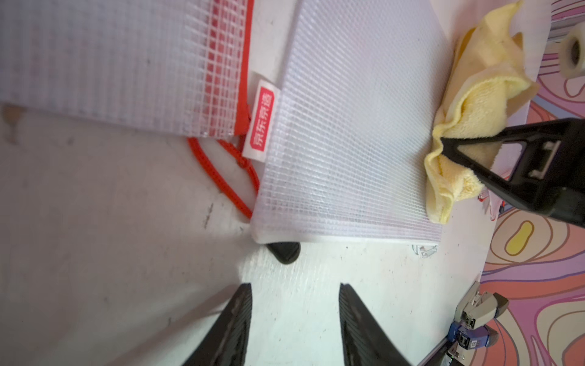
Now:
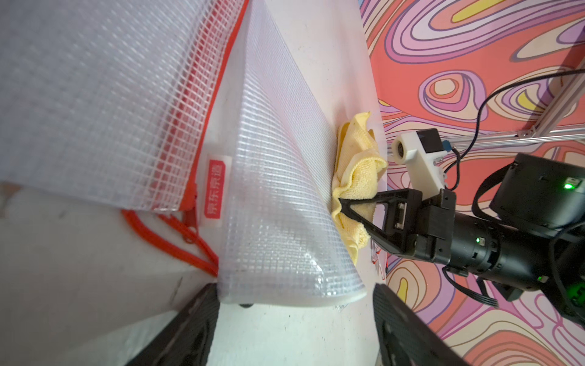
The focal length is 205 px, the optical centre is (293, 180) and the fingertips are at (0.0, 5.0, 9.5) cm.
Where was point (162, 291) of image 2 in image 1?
[193, 215]
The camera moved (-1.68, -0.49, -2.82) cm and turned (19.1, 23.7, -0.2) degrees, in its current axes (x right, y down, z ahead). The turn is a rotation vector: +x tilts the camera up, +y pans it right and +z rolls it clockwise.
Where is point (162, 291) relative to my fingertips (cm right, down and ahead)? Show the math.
Match in image 1: (193, 215)
Lens distortion: small
Corrected for the turn = (193, 215) rotated by (-19.1, -23.7, 0.2) degrees = (16, 328)
Shift in x = 16 - 162 = -146 px
Pixels from centre = 16 - 293 = -277 px
Depth = (focal length · move right - pixels from centre · move ahead) / shift = (205 · (-1.68) - (-277) · (-2.82)) / (-146) = (-344.4 - 781.14) / (-146) = -1125.54 / (-146) = 7.7 cm
Right of the camera ≈ -4.9 cm
Down from the camera ≈ 3.9 cm
Offset = (right, down, depth) - fingertips = (-4.9, 3.9, 7.7) - (0.0, 5.0, 9.5) = (-4.9, -1.1, -1.8) cm
Between the fingers? no
